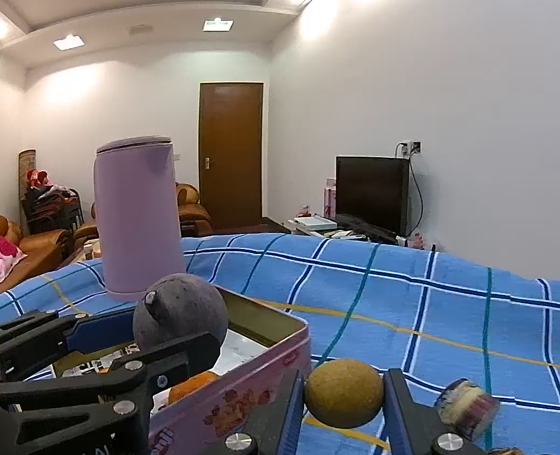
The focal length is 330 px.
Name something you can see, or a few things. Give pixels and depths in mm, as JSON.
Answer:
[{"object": "blue checked cloth", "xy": [526, 369], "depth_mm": 228}]

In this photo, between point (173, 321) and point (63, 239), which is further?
point (63, 239)

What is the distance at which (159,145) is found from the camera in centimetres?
43.7

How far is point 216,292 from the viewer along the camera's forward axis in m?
0.166

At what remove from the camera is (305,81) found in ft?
10.605

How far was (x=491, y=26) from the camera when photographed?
116.4 centimetres

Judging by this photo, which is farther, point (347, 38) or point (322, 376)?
point (347, 38)

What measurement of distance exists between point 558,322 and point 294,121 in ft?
11.550

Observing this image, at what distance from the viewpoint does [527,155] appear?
109.1 cm

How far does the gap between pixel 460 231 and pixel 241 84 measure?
3.776 metres

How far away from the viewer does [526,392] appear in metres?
0.199

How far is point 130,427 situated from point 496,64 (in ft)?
5.657

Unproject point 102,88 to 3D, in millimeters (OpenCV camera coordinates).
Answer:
(-2406, -1928, 3698)

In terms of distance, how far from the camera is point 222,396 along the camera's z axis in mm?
194

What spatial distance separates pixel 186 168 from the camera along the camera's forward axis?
4.272 m

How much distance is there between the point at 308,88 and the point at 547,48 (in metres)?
2.463

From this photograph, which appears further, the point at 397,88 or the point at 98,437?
the point at 397,88

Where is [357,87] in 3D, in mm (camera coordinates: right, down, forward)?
(537, -1091, 2333)
